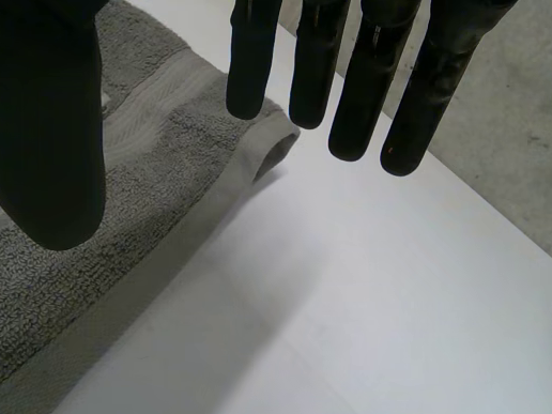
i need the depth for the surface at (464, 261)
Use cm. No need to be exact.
About 51 centimeters
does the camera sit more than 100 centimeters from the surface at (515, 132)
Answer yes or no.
No
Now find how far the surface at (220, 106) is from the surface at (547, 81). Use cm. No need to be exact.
About 52 centimeters
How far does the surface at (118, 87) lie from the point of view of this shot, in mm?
About 266 millimeters
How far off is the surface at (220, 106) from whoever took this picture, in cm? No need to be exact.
About 27 centimeters
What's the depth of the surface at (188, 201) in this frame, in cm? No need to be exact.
About 23 centimeters
